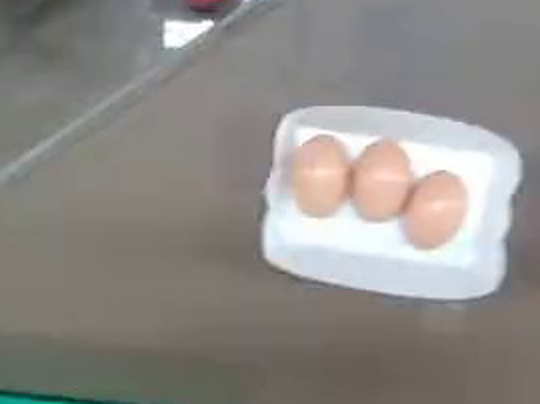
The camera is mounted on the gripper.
**Question:** What's the camera depth reading for pixel <35, 55>? No need to be exact.
**Answer:** It's 57 cm away.

**Question:** Please report the distance between the lens and pixel <273, 289>. No need to be exact.
**Answer:** Its depth is about 58 cm.

**Question:** please estimate depth for the egg box near <393, 203>
No need to be exact.
**Answer:** It's 54 cm away.

**Question:** Is distance camera to pixel <267, 25> smaller than 30 cm?
**Answer:** no

**Question:** is pixel <311, 61> further away than 41 cm from cam
**Answer:** yes

**Question:** What depth would a depth sensor at the camera report for pixel <161, 107>? No need to be exact.
**Answer:** Maybe 57 cm.

**Question:** Pixel <449, 195> — depth? No need to be exact.
**Answer:** 54 cm or so.

